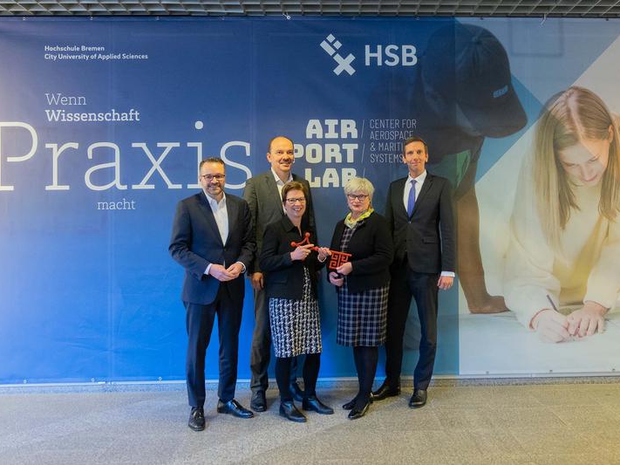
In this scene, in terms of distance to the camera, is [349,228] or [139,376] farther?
[139,376]

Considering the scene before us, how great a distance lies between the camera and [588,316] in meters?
3.77

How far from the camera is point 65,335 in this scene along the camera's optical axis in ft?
12.5

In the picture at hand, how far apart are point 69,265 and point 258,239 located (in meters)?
1.67

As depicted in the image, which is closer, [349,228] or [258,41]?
[349,228]

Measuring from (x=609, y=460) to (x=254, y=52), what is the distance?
373 centimetres

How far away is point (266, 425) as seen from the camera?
3.05 m

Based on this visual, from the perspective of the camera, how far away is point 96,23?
3.84 meters

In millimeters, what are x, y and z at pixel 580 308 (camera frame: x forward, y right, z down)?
(3762, 2259, 634)

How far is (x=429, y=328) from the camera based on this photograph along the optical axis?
10.9ft

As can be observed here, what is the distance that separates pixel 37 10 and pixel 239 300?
290cm

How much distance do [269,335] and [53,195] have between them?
214 cm

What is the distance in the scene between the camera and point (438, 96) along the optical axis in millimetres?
3776

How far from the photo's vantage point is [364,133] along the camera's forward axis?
12.5 feet

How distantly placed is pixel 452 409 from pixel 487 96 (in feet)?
8.23

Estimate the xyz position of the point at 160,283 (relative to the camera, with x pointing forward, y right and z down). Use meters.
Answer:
(3.82, -1.23, 0.42)

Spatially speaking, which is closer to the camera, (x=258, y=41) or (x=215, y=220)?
(x=215, y=220)

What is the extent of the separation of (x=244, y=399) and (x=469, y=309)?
196 cm

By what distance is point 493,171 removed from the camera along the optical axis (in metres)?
3.77

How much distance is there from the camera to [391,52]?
379cm

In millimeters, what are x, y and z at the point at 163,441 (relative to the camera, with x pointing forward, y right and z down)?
(2874, -910, 1297)
